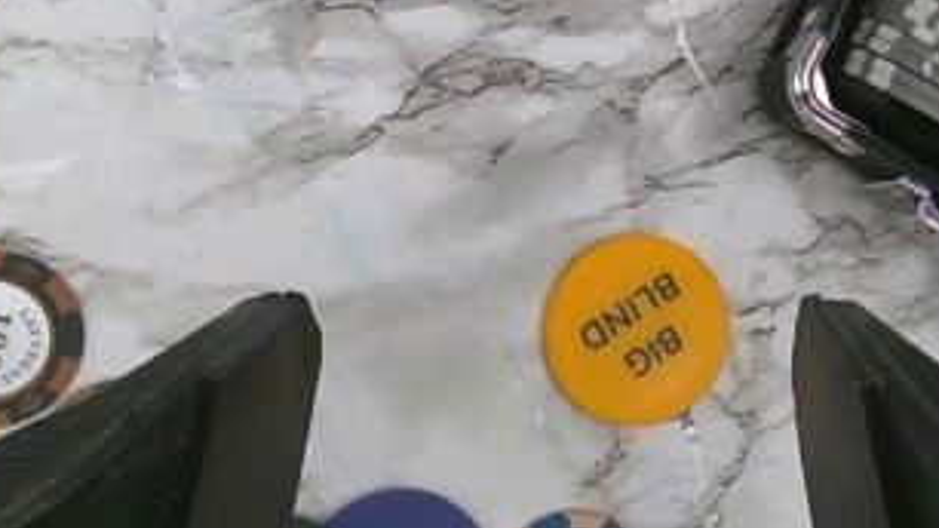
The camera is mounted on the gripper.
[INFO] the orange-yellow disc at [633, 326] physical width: 5.0 cm
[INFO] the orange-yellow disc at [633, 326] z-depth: 30.6 cm
